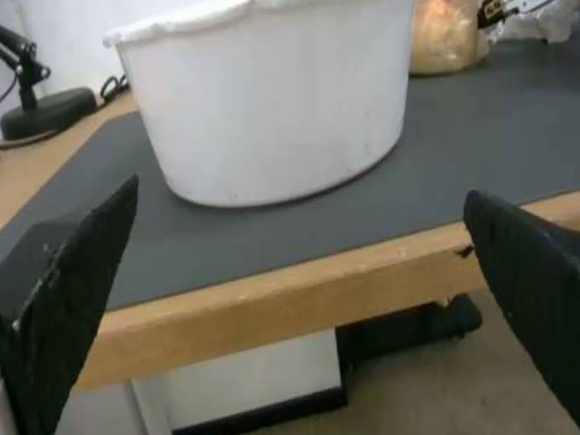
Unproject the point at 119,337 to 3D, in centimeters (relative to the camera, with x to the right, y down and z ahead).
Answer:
(-8.5, 4.4, 19.2)

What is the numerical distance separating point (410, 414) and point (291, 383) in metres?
0.317

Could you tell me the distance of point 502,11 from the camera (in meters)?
0.393

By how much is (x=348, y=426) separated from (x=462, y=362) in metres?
0.366

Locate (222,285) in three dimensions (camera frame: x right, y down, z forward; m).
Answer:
(-0.035, 0.026, 0.199)

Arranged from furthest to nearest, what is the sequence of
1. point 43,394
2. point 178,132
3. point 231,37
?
point 178,132 > point 231,37 > point 43,394

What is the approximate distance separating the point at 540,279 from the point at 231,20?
155 mm

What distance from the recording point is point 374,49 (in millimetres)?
224

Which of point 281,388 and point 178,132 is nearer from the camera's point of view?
point 178,132

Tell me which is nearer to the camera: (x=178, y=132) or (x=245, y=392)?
(x=178, y=132)

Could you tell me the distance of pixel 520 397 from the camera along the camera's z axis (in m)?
1.054

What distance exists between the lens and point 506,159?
24.3 cm

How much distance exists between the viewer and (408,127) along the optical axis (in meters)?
0.307

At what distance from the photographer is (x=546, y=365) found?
9.2cm

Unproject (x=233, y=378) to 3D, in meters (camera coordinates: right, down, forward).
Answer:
(-0.151, 0.317, 1.049)

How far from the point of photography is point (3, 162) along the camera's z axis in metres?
0.467

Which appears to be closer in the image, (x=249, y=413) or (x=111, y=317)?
(x=111, y=317)

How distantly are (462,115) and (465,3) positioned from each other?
14.6 cm

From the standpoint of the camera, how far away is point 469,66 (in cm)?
39.7

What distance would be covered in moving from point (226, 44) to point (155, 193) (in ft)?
0.434

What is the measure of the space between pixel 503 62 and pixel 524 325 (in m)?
0.354

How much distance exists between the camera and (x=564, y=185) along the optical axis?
212 millimetres

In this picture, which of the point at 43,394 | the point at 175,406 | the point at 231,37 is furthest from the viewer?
the point at 175,406
